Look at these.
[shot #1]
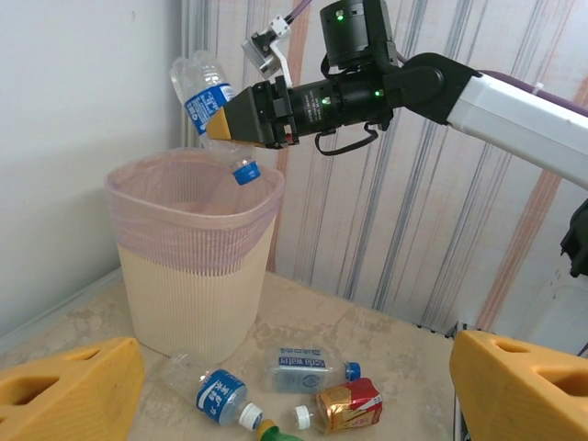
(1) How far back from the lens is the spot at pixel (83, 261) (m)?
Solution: The camera is 0.802m from the spot at pixel (83, 261).
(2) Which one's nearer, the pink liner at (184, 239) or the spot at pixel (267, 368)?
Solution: Pretty sure it's the pink liner at (184, 239).
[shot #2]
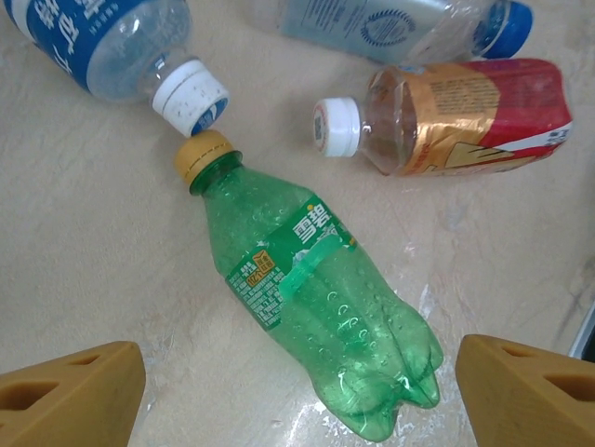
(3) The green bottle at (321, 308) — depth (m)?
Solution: The camera is 0.151m from the green bottle at (321, 308).
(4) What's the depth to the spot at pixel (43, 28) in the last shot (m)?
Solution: The depth is 0.145m.
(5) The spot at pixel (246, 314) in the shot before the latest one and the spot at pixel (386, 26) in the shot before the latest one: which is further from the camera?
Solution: Farther: the spot at pixel (246, 314) in the shot before the latest one
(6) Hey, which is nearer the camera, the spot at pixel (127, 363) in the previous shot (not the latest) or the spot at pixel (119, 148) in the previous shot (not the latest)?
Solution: It's the spot at pixel (127, 363) in the previous shot (not the latest).
